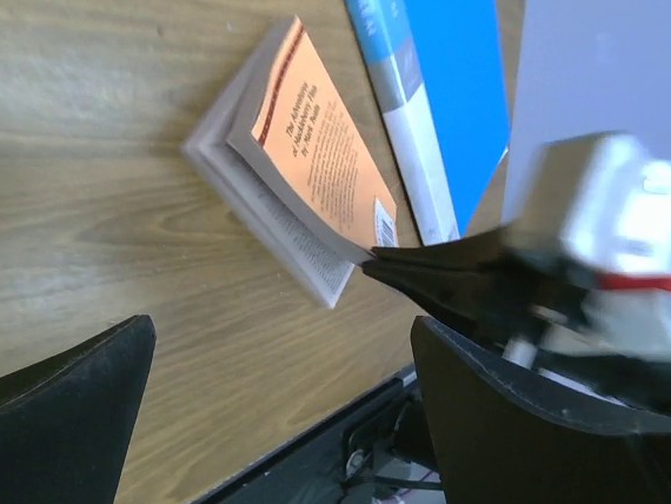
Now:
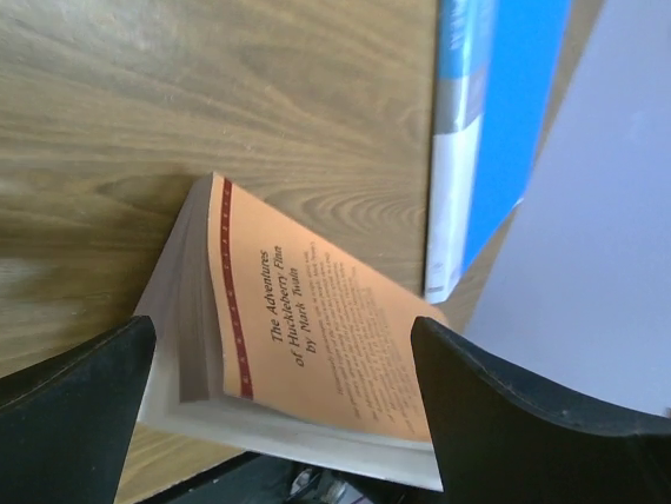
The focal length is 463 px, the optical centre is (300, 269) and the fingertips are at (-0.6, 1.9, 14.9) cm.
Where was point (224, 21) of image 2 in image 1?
[143, 77]
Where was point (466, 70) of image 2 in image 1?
[390, 48]
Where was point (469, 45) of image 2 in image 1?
[384, 26]
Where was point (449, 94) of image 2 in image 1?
[382, 74]
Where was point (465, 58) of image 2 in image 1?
[386, 38]
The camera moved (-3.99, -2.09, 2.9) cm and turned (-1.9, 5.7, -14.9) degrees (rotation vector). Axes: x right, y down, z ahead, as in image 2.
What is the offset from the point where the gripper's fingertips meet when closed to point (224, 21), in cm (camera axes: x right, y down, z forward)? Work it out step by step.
Same point in image 1: (143, 77)
Lens distortion: small
Without the rotation = (143, 77) rotated by (1.9, -5.7, 14.9) degrees = (148, 10)
Shift in x = 148 − 224 = -76 px
Pixels from centre = 148 − 300 = -152 px
Depth = (focal length × move right − pixels from centre × move ahead) ÷ shift = (463 × (-3.99) − (-152) × 2.9) ÷ (-76) = (-1847.37 − (-440.8)) ÷ (-76) = -1406.57 ÷ (-76) = 18.5 cm
Right of the camera = (x − centre x) × depth ÷ focal length = (224 − 300) × 18.5 ÷ 463 = -3.0 cm
Down from the camera = (y − centre y) × depth ÷ focal length = (21 − 269) × 18.5 ÷ 463 = -9.9 cm
Offset = (right, down, depth) − fingertips = (-3.0, -9.9, 18.5) − (-0.6, 1.9, 14.9) = (-2.4, -11.8, 3.6) cm
Is that point where the fingertips would close? no
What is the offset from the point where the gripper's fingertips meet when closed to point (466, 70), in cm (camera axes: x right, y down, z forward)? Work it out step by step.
Same point in image 1: (390, 48)
Lens distortion: small
Without the rotation = (390, 48) rotated by (1.9, -5.7, 14.9) degrees = (400, 58)
Shift in x = 400 − 466 = -66 px
Pixels from centre = 400 − 300 = 100 px
Depth = (focal length × move right − pixels from centre × move ahead) ÷ shift = (463 × (-3.99) − 100 × 2.9) ÷ (-66) = (-1847.37 − 290) ÷ (-66) = -2137.37 ÷ (-66) = 32.4 cm
Right of the camera ≈ 11.7 cm
Down from the camera ≈ -14.1 cm
Offset = (right, down, depth) − fingertips = (11.7, -14.1, 32.4) − (-0.6, 1.9, 14.9) = (12.3, -16.0, 17.5) cm
Is that point where the fingertips would close? no
